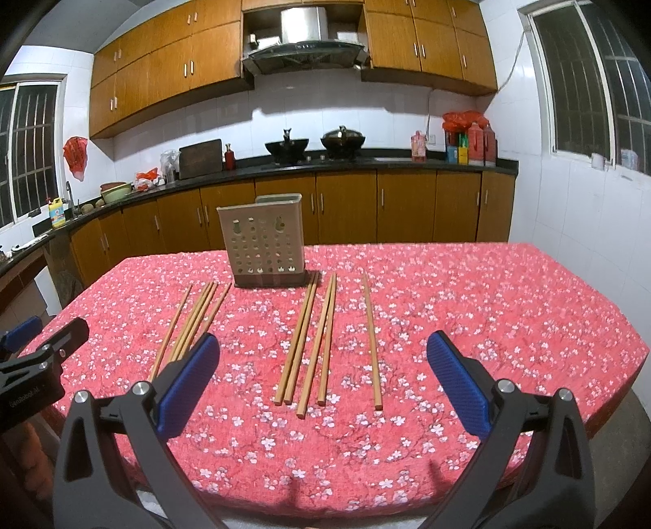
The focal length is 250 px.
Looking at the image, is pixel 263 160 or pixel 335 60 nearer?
pixel 335 60

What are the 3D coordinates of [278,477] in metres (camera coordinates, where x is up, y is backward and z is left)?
(-0.167, -0.141, 0.037)

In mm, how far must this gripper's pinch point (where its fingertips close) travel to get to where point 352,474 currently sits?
129

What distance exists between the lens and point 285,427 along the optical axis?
189 millimetres

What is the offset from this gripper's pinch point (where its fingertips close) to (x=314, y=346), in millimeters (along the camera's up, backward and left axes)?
(-58, -151, 13)

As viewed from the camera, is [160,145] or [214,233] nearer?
[214,233]

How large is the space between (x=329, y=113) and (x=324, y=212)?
92.8cm

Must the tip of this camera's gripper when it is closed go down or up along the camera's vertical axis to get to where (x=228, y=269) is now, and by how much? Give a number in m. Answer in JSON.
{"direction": "up", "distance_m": 0.029}

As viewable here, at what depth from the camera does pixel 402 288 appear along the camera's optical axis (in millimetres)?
394

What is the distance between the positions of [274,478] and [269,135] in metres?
2.12

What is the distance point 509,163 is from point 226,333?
2173mm

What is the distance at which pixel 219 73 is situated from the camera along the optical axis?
1.26 m

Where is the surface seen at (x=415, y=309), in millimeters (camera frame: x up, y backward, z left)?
(-62, -338, -129)

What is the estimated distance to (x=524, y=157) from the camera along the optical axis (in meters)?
1.29

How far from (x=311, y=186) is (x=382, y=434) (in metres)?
1.44

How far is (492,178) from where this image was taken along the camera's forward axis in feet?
4.75

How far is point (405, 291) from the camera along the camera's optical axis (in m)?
0.38

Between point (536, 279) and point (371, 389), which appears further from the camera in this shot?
point (536, 279)

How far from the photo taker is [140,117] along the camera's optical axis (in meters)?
1.45

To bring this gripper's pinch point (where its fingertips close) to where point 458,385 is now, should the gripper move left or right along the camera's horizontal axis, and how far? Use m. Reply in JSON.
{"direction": "right", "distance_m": 0.050}

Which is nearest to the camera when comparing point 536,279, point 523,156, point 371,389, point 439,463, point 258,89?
point 439,463

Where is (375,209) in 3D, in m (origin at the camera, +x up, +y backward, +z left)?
(0.357, -1.542, -0.322)

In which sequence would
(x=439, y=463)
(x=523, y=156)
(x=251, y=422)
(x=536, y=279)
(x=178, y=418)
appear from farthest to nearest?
1. (x=523, y=156)
2. (x=536, y=279)
3. (x=251, y=422)
4. (x=439, y=463)
5. (x=178, y=418)

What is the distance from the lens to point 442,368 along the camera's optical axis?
0.10 m

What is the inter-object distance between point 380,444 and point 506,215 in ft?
6.71

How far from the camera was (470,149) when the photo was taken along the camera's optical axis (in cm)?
157.1

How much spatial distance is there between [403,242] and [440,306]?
1376 millimetres
